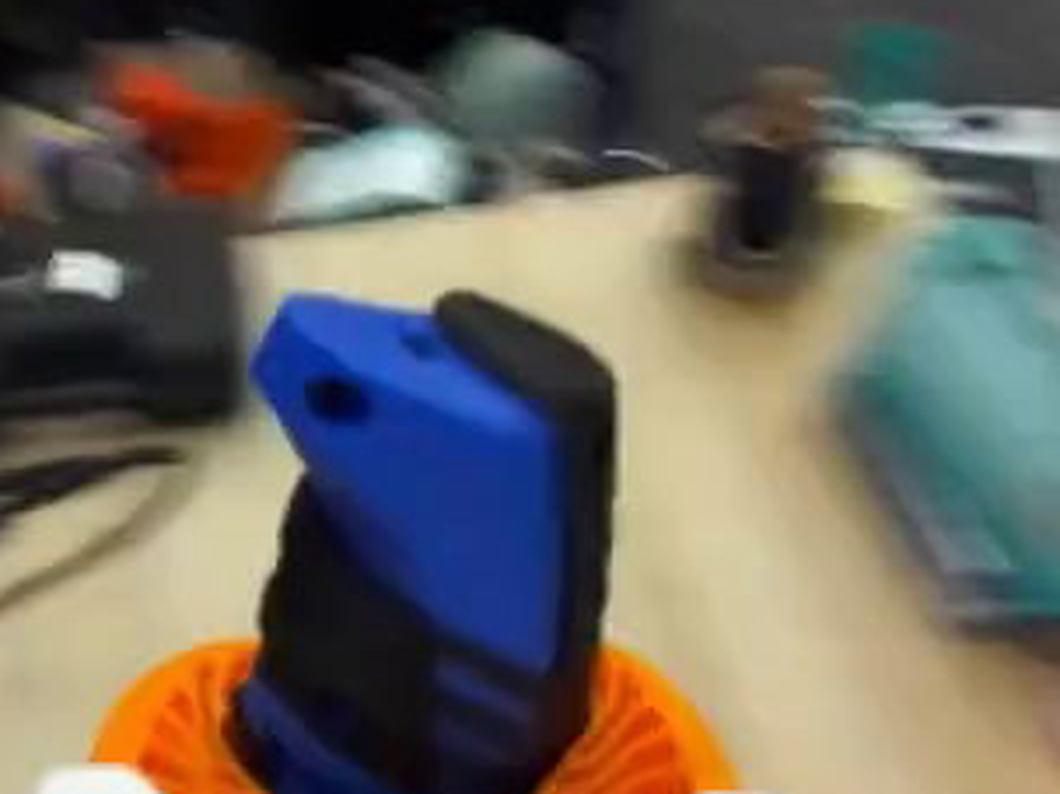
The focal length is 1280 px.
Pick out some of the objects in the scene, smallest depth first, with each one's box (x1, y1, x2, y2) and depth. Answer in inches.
- orange object: [108, 63, 294, 199]; 39.0 in
- green object: [430, 31, 598, 147]; 41.7 in

